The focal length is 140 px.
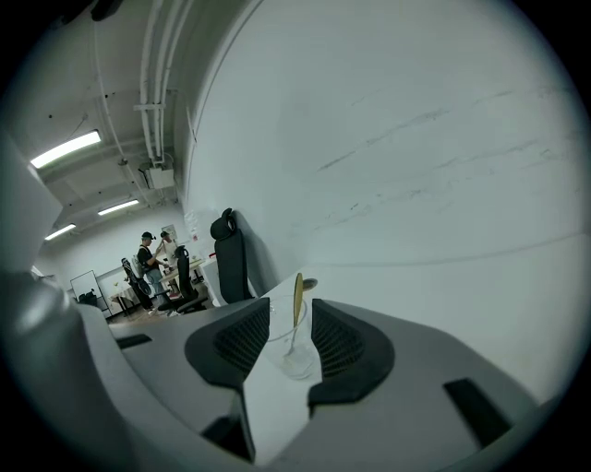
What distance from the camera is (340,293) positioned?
11.97 inches

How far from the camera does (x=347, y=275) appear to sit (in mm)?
370

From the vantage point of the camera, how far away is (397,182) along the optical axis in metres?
0.262

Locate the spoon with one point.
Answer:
(295,300)

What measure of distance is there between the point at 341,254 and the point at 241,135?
71.5 cm

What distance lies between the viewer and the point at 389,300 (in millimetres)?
217

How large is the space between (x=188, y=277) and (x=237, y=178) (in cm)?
192.2

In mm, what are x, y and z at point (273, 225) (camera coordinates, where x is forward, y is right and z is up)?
(634, -95, 28)

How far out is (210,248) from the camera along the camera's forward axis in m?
1.144

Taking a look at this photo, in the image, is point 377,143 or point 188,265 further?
point 188,265

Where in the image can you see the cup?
(300,360)

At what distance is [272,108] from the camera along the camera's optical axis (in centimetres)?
41.9

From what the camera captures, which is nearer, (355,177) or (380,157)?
(380,157)

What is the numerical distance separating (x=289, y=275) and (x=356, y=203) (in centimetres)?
47.9

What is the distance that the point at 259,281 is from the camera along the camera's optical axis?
38.59 inches

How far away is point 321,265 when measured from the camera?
495mm

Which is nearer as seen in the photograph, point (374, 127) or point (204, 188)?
point (374, 127)

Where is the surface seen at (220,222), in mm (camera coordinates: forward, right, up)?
(886, -506, 60)

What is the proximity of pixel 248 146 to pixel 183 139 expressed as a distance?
2344 millimetres
